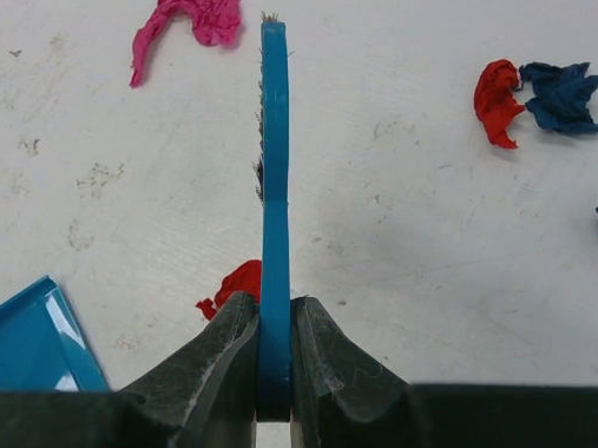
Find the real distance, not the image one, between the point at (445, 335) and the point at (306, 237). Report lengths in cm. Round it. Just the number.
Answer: 11
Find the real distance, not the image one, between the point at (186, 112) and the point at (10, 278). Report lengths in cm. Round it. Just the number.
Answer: 18
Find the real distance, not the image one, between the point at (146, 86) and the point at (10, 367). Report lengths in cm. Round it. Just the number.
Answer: 23
